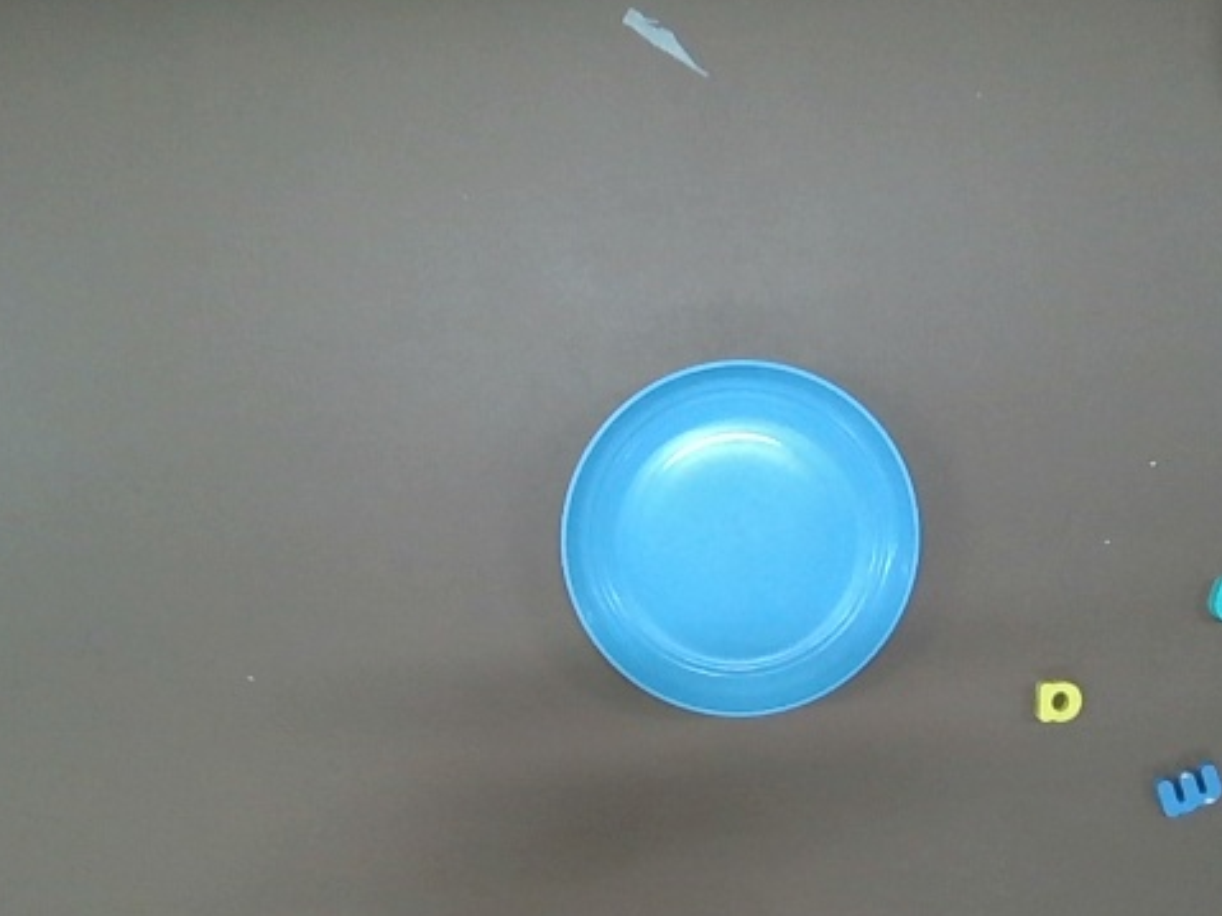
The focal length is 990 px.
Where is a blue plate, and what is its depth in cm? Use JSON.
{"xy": [741, 521], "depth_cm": 56.1}
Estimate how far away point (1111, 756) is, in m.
0.59
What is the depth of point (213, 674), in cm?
58.0
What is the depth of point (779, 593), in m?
0.57
